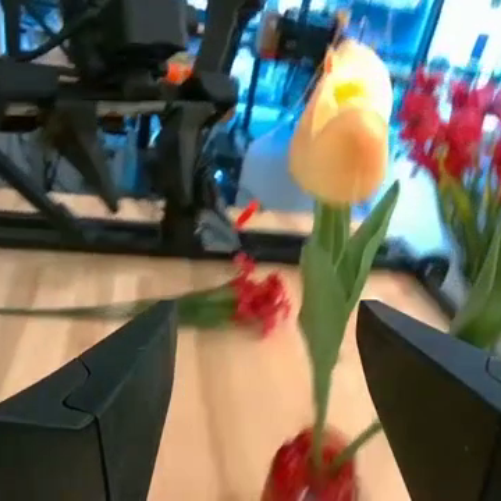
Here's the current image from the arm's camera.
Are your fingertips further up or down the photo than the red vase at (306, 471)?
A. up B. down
A. up
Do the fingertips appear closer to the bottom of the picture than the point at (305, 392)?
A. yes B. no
B. no
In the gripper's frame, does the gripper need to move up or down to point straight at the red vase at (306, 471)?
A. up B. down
B. down
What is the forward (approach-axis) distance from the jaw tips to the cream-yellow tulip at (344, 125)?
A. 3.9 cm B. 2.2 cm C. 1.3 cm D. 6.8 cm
A. 3.9 cm
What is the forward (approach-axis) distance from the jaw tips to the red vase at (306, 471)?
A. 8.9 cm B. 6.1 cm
A. 8.9 cm
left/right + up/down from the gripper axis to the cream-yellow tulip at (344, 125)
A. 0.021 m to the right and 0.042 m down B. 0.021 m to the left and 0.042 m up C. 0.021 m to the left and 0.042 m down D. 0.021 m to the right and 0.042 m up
D. 0.021 m to the right and 0.042 m up
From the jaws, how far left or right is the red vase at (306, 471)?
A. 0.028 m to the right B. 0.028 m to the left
A. 0.028 m to the right
